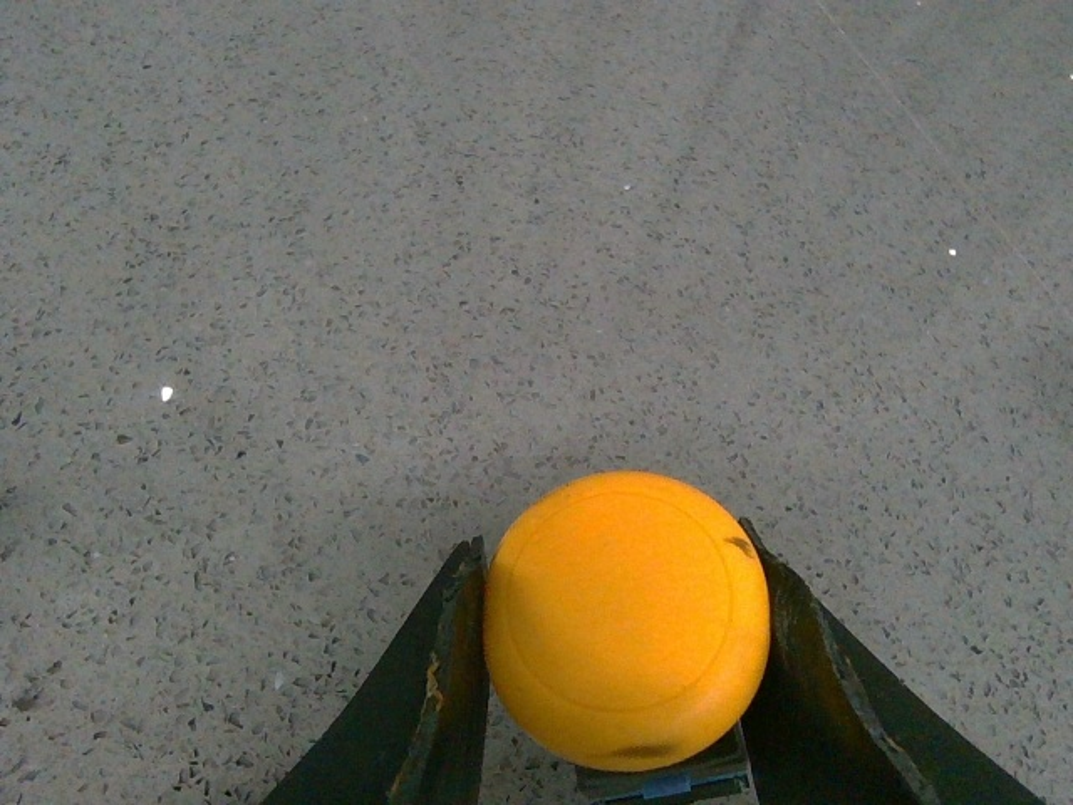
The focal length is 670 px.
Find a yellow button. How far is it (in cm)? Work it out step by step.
Pixel: (627, 636)
Edges: (627, 472), (627, 770)
Size in the image = 770 − 472 = 298 px
Physical size ≈ 3.6 cm
Depth = focal length × physical size ÷ size in the image = 670 × 3.6 ÷ 298 = 8.1 cm
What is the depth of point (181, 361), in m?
0.19
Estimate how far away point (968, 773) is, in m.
0.06
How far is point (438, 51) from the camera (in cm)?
29.3
